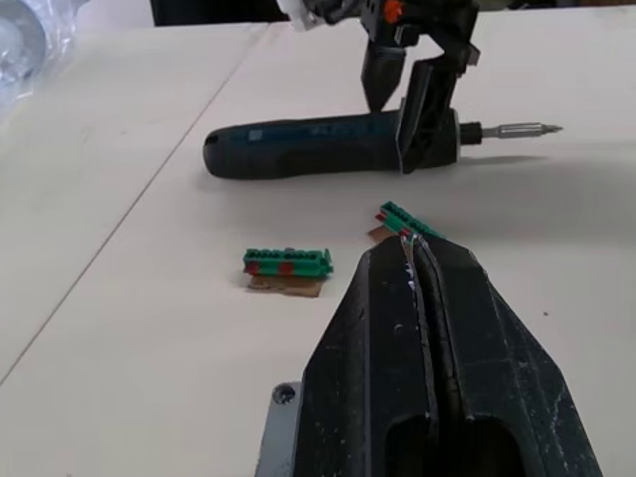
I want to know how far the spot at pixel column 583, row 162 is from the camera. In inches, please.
Looks like 13.1 in.
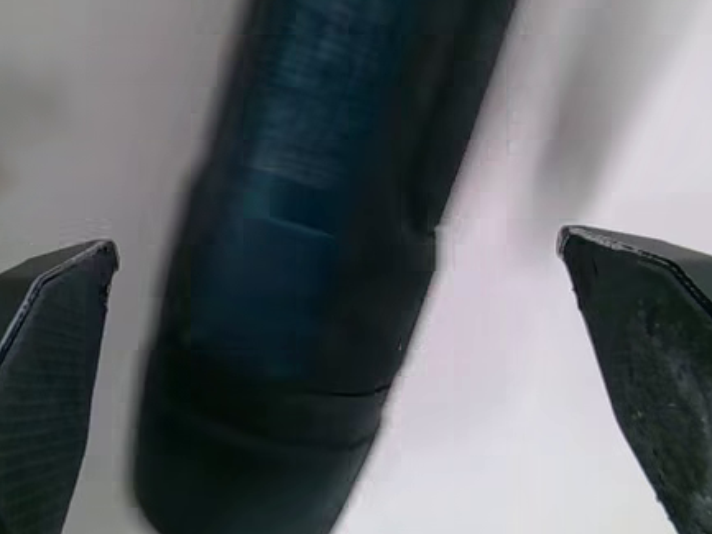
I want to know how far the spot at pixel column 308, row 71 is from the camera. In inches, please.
Looks like 3.1 in.
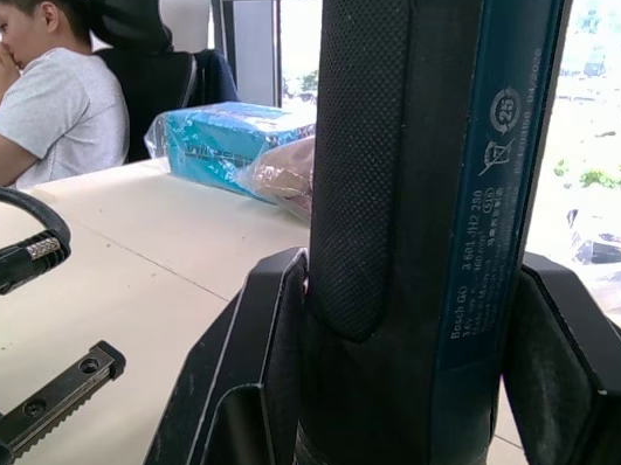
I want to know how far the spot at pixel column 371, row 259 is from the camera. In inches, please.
Looks like 2.7 in.
